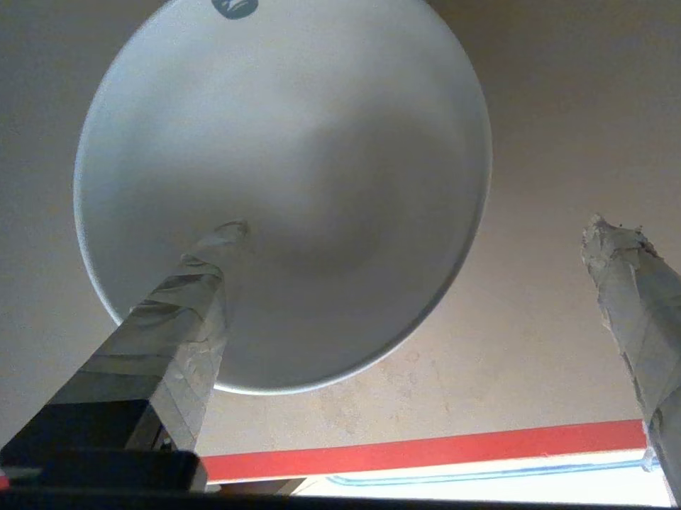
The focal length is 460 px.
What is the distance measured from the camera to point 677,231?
5.44 inches

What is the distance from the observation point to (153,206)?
14.9 centimetres

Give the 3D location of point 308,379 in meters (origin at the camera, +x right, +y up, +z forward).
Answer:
(-0.008, -0.030, 0.112)

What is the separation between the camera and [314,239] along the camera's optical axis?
0.541 feet

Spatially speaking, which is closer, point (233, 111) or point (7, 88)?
point (233, 111)

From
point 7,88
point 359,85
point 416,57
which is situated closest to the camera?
point 416,57

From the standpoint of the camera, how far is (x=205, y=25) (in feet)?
0.458

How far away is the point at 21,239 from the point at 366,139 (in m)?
0.170

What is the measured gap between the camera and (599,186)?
0.147m

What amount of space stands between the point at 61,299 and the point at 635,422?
233 millimetres

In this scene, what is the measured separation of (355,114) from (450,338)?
3.34 inches

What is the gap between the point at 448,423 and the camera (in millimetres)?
157

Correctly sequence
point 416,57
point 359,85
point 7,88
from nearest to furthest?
point 416,57 → point 359,85 → point 7,88

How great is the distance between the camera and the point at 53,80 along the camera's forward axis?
0.223 metres

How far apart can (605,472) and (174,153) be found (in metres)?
0.175

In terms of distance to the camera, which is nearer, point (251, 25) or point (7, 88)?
point (251, 25)

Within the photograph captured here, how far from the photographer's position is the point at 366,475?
0.165m

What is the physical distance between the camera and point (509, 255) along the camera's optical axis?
15.4cm

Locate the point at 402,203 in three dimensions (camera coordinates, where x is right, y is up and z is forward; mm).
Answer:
(21, 18, 155)

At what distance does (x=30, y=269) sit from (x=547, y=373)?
224mm

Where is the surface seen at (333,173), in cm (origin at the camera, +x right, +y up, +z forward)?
(-0.2, 2.9, 16.4)

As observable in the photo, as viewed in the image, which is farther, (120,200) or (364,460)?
(364,460)

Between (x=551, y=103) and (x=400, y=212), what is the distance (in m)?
0.066
